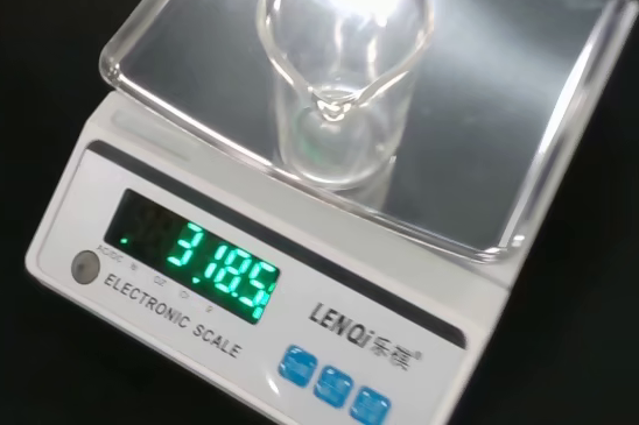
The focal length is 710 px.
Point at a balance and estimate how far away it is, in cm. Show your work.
Position in the image: (301, 200)
Edges: (113, 37), (536, 228)
Apparent size = sqrt((536 - 113)**2 + (228 - 37)**2) = 464 px
True size ~ 18.4 cm
Depth = focal length * true size / apparent size = 710 * 18.4 / 464 = 28.2 cm
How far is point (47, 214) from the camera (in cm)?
30.9
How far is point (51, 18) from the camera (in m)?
0.393
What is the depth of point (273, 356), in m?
0.285
